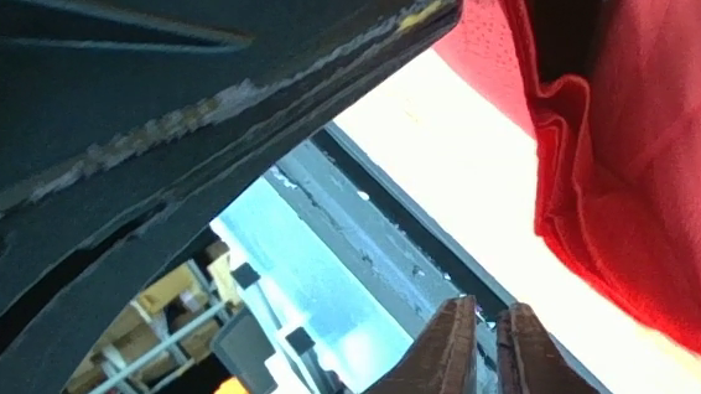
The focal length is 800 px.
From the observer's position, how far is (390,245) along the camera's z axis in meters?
0.392

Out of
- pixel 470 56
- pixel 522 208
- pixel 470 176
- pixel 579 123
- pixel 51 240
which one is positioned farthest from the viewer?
pixel 470 176

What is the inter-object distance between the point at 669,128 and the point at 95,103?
102 mm

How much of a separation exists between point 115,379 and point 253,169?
462.0cm

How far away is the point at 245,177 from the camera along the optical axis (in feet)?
0.424

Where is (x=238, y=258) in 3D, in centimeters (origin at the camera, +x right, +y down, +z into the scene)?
(-13.2, 7.6, 101.3)

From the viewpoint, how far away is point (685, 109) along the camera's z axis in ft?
0.469

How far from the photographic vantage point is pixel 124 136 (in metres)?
0.113

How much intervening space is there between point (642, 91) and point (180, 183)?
88 mm

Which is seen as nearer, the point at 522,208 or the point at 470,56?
the point at 470,56

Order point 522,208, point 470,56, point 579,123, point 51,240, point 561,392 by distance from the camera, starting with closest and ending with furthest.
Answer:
point 561,392, point 51,240, point 579,123, point 470,56, point 522,208

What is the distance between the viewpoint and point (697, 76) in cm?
13.5

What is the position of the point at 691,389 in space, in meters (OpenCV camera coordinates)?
(0.097, 0.055, 0.214)

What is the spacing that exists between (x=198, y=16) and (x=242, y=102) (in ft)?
0.058

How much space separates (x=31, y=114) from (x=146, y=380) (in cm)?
457.6

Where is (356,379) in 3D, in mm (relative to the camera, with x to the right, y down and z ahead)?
(8, 192, 845)

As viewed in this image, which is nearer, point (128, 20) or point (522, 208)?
point (128, 20)

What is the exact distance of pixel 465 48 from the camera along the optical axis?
0.200 meters

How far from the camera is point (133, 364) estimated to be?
4432mm

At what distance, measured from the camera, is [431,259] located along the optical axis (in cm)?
35.1

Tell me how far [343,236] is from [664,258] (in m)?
0.285

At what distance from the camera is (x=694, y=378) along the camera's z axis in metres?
0.208
